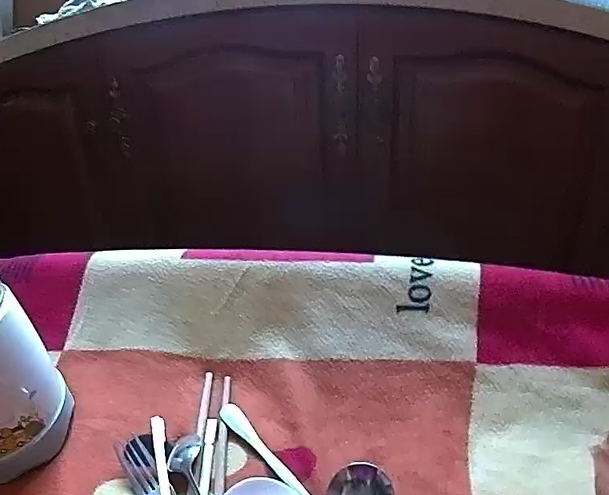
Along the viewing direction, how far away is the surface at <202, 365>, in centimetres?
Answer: 36.8 cm
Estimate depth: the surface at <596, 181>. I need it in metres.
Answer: 0.666 m
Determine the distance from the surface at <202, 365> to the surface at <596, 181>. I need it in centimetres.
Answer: 64.2 cm
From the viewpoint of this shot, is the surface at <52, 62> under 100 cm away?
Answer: yes
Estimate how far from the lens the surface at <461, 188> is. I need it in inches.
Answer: 28.6 in
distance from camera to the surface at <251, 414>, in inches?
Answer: 12.9 in
